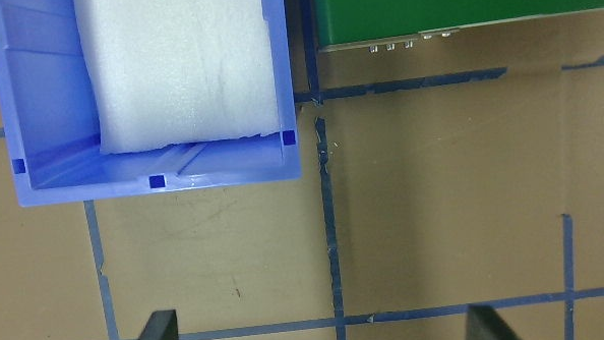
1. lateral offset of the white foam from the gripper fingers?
10.6 cm left
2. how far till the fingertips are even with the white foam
25.4 cm
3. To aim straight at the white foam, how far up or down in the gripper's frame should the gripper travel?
13.4 cm up
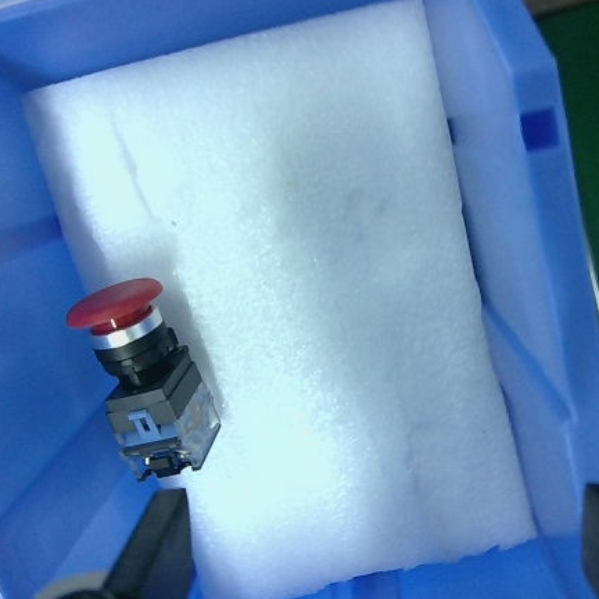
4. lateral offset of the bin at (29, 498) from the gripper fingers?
11.8 cm left
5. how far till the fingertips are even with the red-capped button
8.6 cm
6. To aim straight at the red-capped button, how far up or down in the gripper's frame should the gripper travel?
3.3 cm up
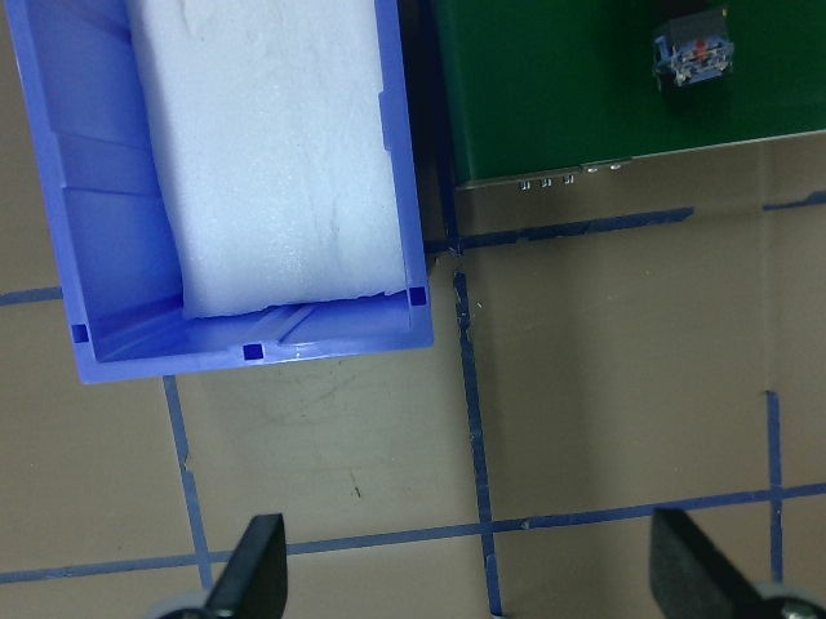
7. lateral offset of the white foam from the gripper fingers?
11.6 cm left
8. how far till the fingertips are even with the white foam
25.6 cm
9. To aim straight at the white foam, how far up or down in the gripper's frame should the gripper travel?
17.7 cm up
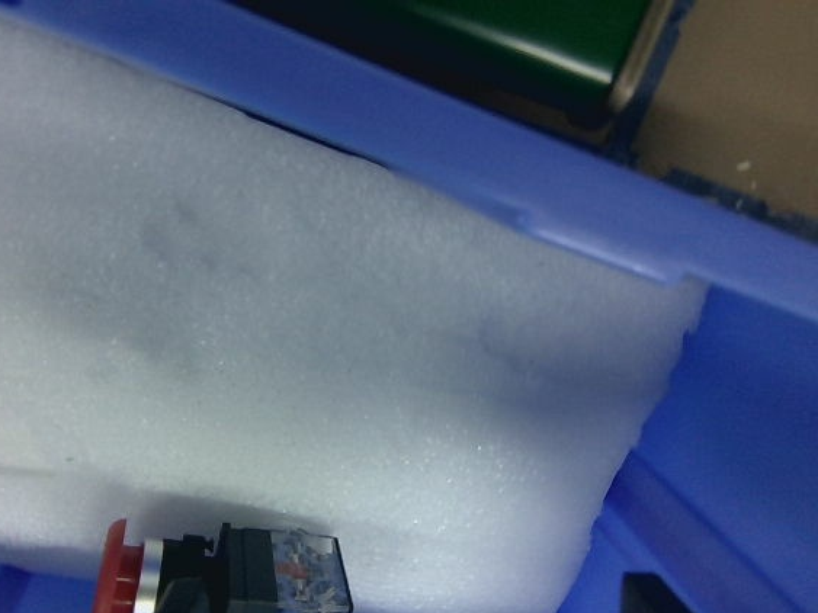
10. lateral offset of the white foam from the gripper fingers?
6.9 cm left
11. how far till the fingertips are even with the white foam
5.3 cm
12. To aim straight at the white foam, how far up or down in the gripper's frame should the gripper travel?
6.3 cm up
